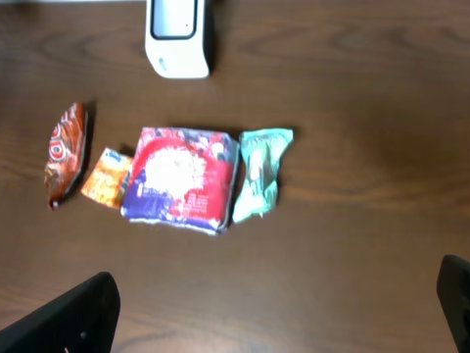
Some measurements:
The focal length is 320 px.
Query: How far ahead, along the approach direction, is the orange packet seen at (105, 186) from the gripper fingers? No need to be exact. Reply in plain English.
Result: In the gripper's forward direction, the gap from the tips to the orange packet seen at (105, 186) measures 12 in.
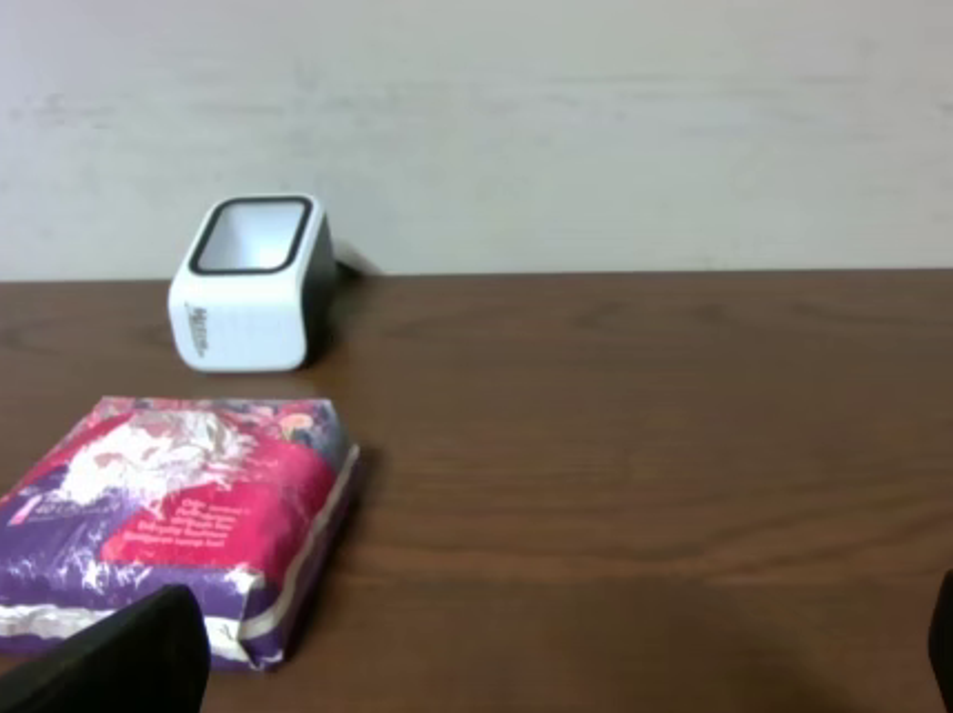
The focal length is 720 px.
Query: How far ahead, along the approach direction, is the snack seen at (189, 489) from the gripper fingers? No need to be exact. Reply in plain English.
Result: In the gripper's forward direction, the gap from the tips to the snack seen at (189, 489) measures 7 in.
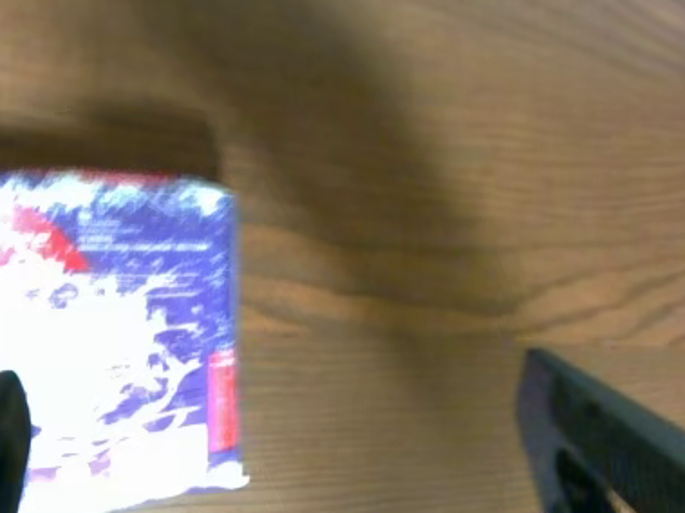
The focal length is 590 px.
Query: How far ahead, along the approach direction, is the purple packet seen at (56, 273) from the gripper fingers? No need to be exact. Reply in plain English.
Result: In the gripper's forward direction, the gap from the tips to the purple packet seen at (56, 273) measures 4 in.
